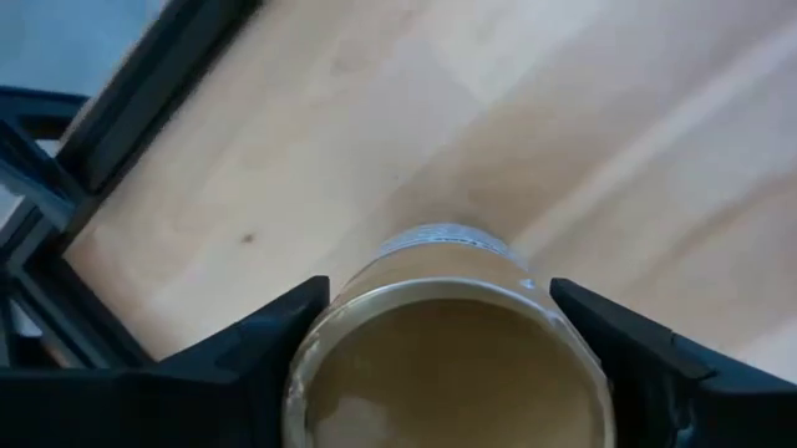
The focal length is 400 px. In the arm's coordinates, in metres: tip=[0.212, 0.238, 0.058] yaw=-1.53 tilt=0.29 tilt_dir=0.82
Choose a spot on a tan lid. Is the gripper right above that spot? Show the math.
Tan lid: pixel (445, 361)
Spot straight below the gripper: (439, 298)
Gap right in the image ≈ 0.005 m
Gap up in the image ≈ -0.005 m
Image right, in the arm's axes = (cos(yaw), sin(yaw)) = (cos(-1.53), sin(-1.53)) = (0.041, -0.999)
Image up, in the arm's axes = (-sin(yaw), cos(yaw)) = (0.999, 0.041)
Move = gap right × image right + gap up × image up = 0.005 × (0.041, -0.999) + (-0.005) × (0.999, 0.041) = (-0.005, -0.005) m
Target = tip + move = (0.212, 0.238) + (-0.005, -0.005) = (0.207, 0.233) m
Distance to move = √((-0.005)² + (-0.005)²) = 0.007 m
Lined up (within 0.02 m)? 0.007 < 0.02, so yes
